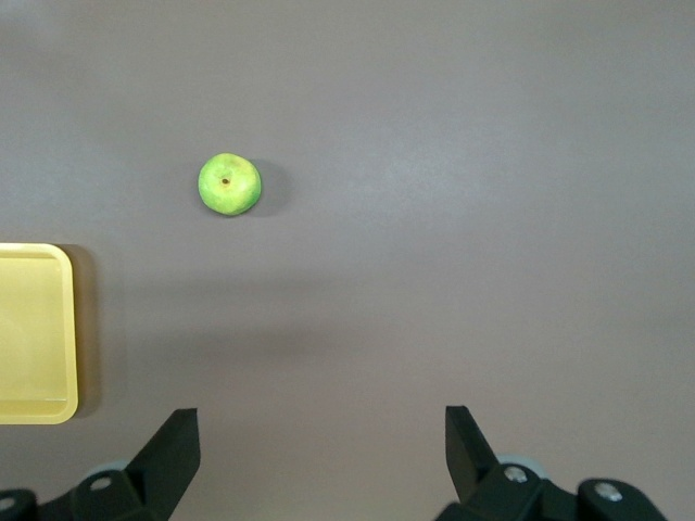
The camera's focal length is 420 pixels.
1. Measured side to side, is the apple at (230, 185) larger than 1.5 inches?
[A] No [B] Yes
B
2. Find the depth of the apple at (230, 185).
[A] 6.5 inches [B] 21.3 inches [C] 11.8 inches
B
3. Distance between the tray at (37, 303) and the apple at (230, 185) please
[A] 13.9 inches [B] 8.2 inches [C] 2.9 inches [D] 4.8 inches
A
